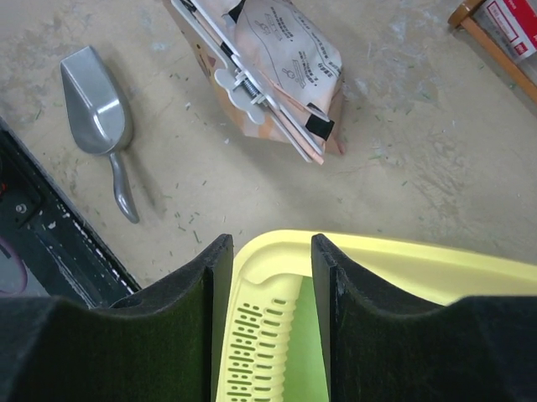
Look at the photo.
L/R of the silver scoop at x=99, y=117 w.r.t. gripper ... left
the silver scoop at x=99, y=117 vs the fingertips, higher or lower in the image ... higher
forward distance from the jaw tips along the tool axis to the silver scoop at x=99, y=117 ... 290 mm
